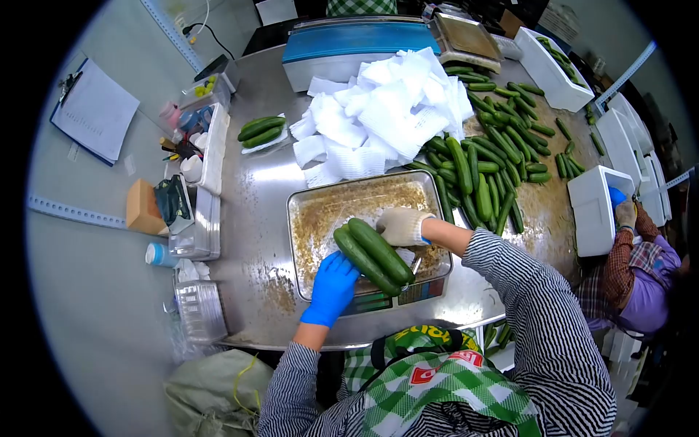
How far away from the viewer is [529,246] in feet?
1.846

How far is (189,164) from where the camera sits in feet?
1.634

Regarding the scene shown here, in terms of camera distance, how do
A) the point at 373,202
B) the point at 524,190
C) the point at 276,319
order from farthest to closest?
the point at 524,190 → the point at 276,319 → the point at 373,202

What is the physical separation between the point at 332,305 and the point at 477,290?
406 mm

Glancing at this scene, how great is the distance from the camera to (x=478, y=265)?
0.308 m

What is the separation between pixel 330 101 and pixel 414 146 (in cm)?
30.3

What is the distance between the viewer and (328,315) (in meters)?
0.375

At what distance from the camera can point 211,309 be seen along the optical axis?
0.475m

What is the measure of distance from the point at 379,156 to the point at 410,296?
336mm

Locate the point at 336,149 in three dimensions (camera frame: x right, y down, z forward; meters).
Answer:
(-0.069, -0.176, 0.531)

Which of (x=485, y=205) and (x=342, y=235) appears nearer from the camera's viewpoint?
(x=342, y=235)

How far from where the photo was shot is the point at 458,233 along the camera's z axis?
0.329 meters

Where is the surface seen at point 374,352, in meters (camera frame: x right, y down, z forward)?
(0.020, 0.274, 0.410)

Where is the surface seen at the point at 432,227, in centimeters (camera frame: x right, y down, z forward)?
(10.6, 1.0, 34.1)

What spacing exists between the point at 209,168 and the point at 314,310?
531mm

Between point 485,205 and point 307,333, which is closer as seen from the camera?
point 307,333

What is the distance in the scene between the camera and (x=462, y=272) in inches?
21.70

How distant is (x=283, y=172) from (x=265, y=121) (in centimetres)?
19.2

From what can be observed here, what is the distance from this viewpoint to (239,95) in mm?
737

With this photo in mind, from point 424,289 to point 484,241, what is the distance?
0.744ft

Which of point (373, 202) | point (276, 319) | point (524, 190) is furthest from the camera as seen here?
point (524, 190)

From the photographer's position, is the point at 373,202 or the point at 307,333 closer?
the point at 307,333

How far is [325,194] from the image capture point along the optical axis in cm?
48.5
